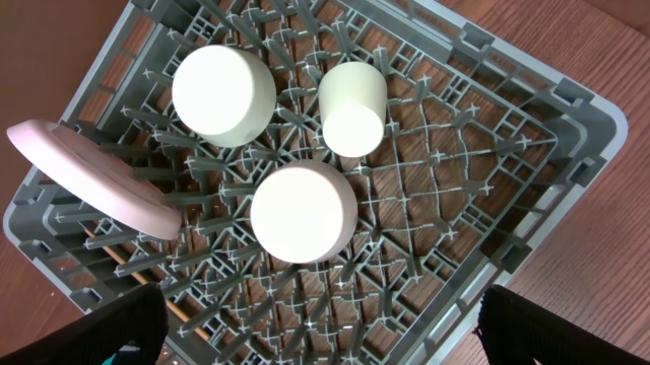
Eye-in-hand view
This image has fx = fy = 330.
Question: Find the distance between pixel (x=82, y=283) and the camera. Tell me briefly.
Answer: Seen from the camera, pixel (x=82, y=283) lies at a depth of 41.1 centimetres.

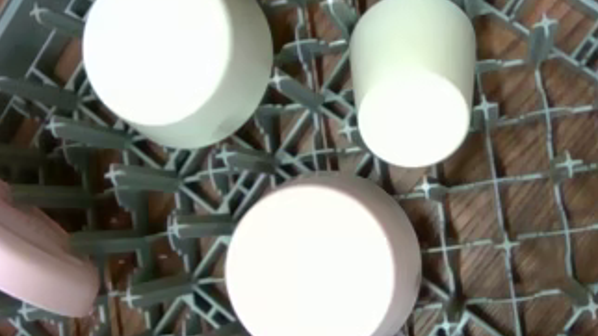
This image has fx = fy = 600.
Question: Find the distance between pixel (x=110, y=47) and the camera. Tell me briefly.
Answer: Seen from the camera, pixel (x=110, y=47) lies at a depth of 37.9 centimetres.

